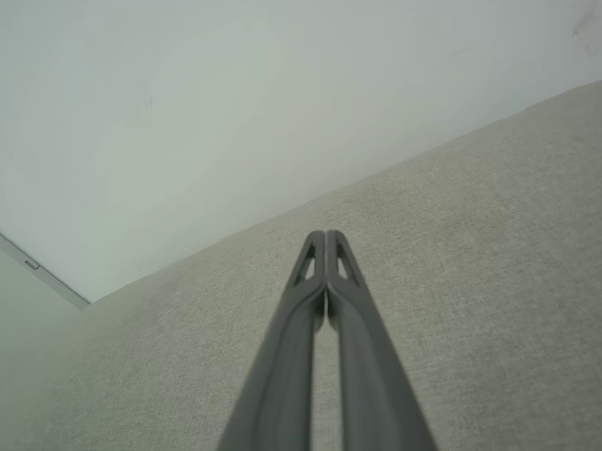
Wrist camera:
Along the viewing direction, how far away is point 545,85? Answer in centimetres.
Point 545,85 appears at a camera distance of 49.9 cm.
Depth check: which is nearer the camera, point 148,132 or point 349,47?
Checking point 148,132 against point 349,47, the one with less depth is point 349,47.
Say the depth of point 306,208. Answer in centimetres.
Point 306,208 is at a depth of 46.5 cm.
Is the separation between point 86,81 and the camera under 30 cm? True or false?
false
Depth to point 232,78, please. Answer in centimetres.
The z-distance from the camera to point 232,78 is 57.3 cm.
